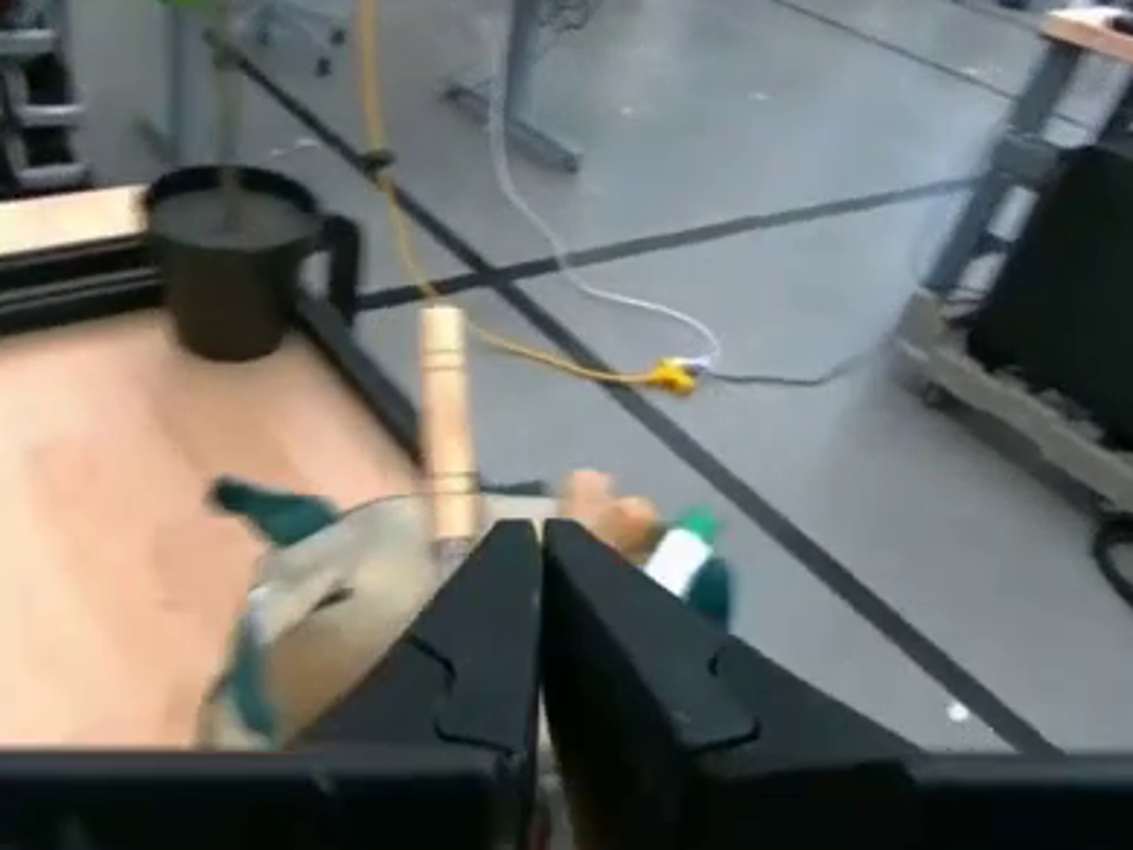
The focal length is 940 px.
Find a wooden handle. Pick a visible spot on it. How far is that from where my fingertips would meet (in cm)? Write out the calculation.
Where the fingertips would meet: pixel (529, 554), depth ≈ 10.9 cm
Wooden handle: pixel (449, 464), depth ≈ 35.7 cm
Forward = object depth − fingertip depth = 35.7 − 10.9 = 24.8 cm
Right of the fingertips ≈ -0.6 cm
Down from the fingertips ≈ 0.8 cm
Distance = √(forward² + right² + down²) = √(24.8² + (-0.6)² + 0.8²) = 24.8 cm
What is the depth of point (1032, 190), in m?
2.226
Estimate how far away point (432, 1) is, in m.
4.306
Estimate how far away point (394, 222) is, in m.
2.605
